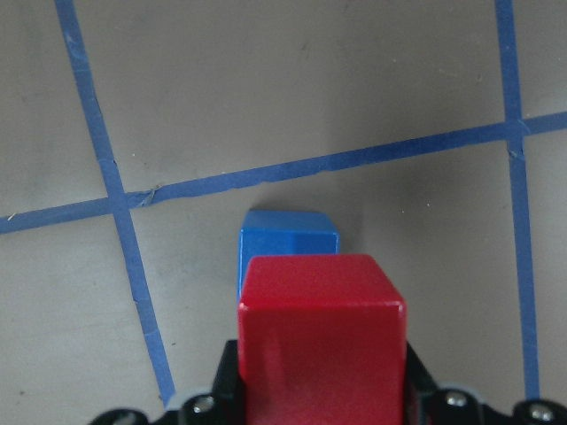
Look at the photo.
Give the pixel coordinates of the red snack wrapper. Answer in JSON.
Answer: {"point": null}
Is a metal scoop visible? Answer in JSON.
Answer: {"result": false}
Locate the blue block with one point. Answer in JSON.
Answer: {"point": [289, 235]}
